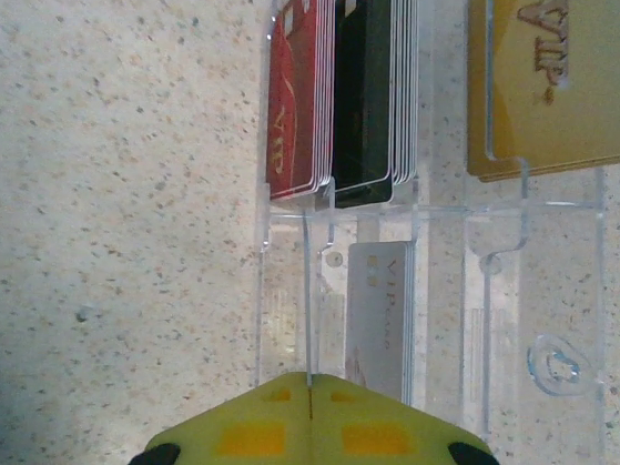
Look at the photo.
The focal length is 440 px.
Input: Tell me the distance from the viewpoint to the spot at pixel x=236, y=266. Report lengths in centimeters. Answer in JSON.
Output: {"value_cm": 21.1}
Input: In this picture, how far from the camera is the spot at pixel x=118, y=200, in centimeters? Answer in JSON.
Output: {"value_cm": 20.9}
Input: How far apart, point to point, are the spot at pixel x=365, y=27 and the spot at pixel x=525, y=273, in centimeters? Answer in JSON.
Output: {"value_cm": 14.6}
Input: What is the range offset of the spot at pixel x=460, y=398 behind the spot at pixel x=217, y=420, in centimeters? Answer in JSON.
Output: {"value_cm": 14.5}
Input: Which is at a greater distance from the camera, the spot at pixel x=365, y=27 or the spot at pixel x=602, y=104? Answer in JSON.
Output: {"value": "spot at pixel x=365, y=27"}
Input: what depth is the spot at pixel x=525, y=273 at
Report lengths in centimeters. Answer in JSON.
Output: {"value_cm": 22.0}
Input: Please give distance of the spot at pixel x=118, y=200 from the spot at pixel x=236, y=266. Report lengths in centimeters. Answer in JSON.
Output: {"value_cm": 6.6}
